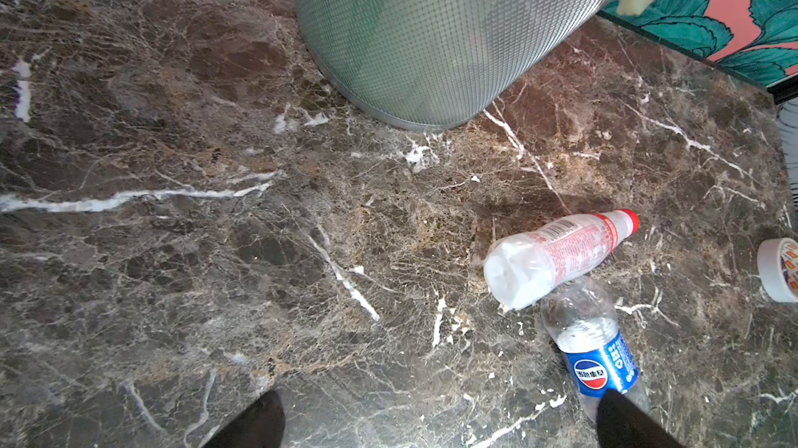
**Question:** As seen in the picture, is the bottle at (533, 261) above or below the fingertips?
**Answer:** above

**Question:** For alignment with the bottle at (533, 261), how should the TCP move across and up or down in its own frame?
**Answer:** right: 7.9 cm and down: 5.0 cm

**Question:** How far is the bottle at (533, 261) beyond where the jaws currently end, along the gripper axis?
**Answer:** 15.2 cm

